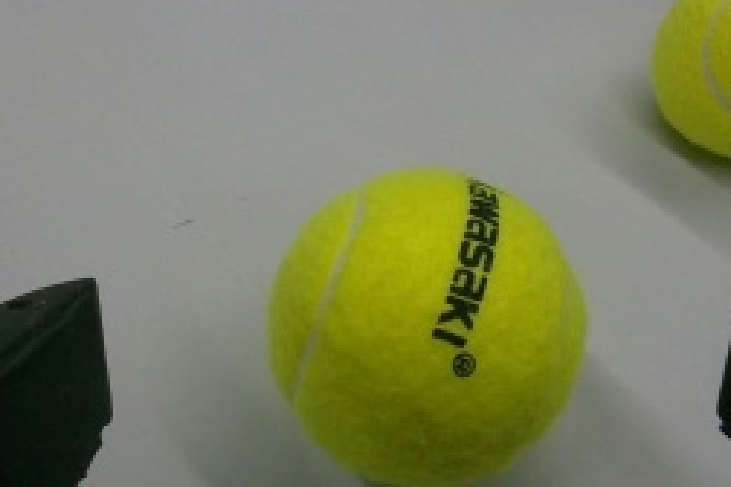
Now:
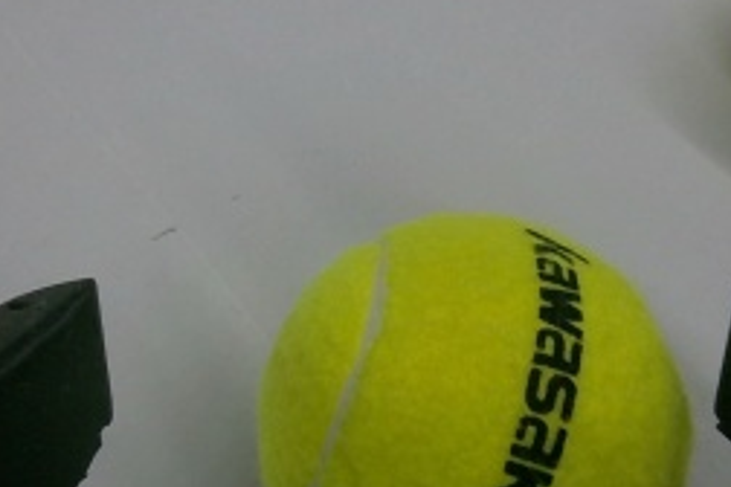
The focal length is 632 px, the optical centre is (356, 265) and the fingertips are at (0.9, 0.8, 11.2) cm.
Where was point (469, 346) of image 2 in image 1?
[422, 226]
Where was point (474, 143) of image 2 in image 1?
[434, 162]
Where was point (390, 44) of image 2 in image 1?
[366, 87]
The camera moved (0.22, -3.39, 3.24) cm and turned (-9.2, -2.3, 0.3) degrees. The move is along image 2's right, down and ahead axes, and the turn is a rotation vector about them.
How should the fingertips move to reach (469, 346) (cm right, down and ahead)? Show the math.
Same point in image 1: (422, 226)
Lens distortion: small
With the camera's turn undone = (422, 226) rotated by (9.2, 2.3, -0.3) degrees = (449, 121)
Shift in y = 121 - 346 = -225 px
Pixels from centre = 121 - 265 = -144 px
Depth = (focal length × move down - pixels from centre × move ahead) / shift = (632 × (-3.39) - (-144) × 3.24) / (-225) = (-2142.48 - (-466.56)) / (-225) = -1675.92 / (-225) = 7.4 cm
Right of the camera = (x - centre x) × depth / focal length = (469 - 356) × 7.4 / 632 = 1.3 cm
Down from the camera = (y - centre y) × depth / focal length = (346 - 265) × 7.4 / 632 = 0.9 cm
From the fingertips = (right, down, depth) - fingertips = (1.3, 0.9, 7.4) - (0.9, 0.8, 11.2) = (0.4, 0.1, -3.8) cm
Is that point where the fingertips would close? maybe
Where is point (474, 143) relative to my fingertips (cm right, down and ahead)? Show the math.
Same point in image 1: (434, 162)
Lens distortion: small
With the camera's turn undone = (434, 162) rotated by (9.2, 2.3, -0.3) degrees = (463, 53)
Shift in y = 53 - 143 = -90 px
Pixels from centre = 53 - 265 = -212 px
Depth = (focal length × move down - pixels from centre × move ahead) / shift = (632 × (-3.39) - (-212) × 3.24) / (-90) = (-2142.48 - (-686.88)) / (-90) = -1455.6 / (-90) = 16.2 cm
Right of the camera = (x - centre x) × depth / focal length = (474 - 356) × 16.2 / 632 = 3.0 cm
Down from the camera = (y - centre y) × depth / focal length = (143 - 265) × 16.2 / 632 = -3.1 cm
From the fingertips = (right, down, depth) - fingertips = (3.0, -3.1, 16.2) - (0.9, 0.8, 11.2) = (2.1, -3.9, 5.0) cm
Is that point where the fingertips would close? no
